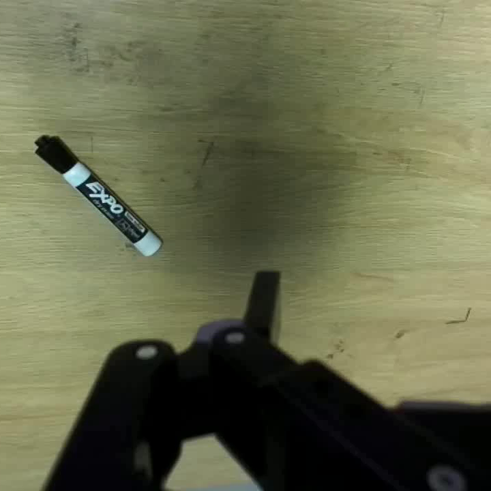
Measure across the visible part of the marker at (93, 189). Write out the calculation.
Physical size ≈ 12.5 cm
Edge pixels: (39, 138), (157, 250)
Apparent size = √((157 − 39)² + (250 − 138)²) = 163 px
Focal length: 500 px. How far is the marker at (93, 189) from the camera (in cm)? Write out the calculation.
Depth = focal length × physical size ÷ apparent size = 500 × 12.5 ÷ 163 = 38.3 cm
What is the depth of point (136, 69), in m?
0.361
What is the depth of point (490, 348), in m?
0.624
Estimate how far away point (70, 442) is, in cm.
8.3
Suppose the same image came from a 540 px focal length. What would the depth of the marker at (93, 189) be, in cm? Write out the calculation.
Depth = focal length × physical size ÷ apparent size = 540 × 12.5 ÷ 163 = 41.4 cm
